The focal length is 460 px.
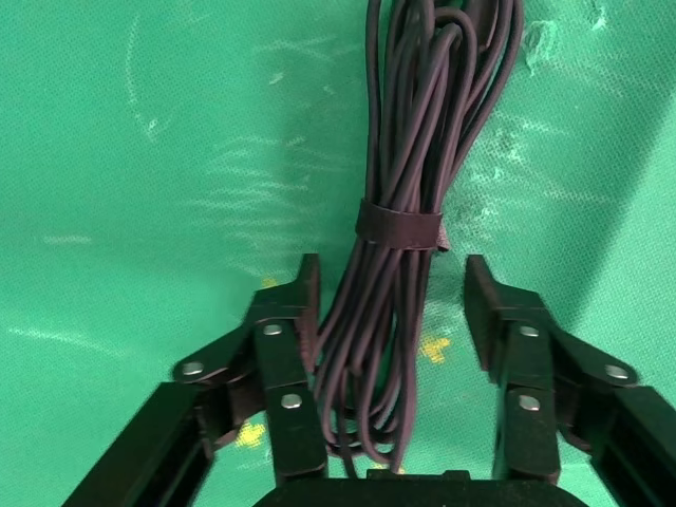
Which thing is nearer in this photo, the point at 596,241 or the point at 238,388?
the point at 238,388

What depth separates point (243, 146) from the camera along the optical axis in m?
0.16

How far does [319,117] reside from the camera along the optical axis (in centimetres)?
15.9

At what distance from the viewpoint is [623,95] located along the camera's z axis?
147mm

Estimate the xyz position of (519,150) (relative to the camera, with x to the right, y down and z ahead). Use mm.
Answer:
(62, -35, 154)

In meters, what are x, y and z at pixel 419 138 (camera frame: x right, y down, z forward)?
(0.025, -0.035, 0.140)

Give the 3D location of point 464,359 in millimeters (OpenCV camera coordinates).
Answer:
(49, 41, 173)

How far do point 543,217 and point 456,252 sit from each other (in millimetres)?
33

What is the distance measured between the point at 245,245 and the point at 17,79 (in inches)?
3.80

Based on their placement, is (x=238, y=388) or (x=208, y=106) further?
(x=208, y=106)

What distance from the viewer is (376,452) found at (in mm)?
168

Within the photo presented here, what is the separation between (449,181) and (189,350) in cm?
11.7

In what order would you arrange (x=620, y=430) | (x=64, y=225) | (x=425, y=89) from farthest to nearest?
(x=64, y=225)
(x=425, y=89)
(x=620, y=430)

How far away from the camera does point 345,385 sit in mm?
169

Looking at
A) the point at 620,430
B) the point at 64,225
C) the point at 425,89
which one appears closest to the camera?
the point at 620,430

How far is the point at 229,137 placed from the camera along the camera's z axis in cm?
16.4

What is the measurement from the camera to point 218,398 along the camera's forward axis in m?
0.11

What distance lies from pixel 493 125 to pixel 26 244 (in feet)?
0.58

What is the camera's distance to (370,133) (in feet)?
0.49

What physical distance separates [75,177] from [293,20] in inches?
3.78

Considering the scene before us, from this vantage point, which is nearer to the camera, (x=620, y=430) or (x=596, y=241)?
(x=620, y=430)

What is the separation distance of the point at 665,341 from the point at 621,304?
2.3cm

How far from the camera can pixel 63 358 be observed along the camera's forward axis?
0.620 ft
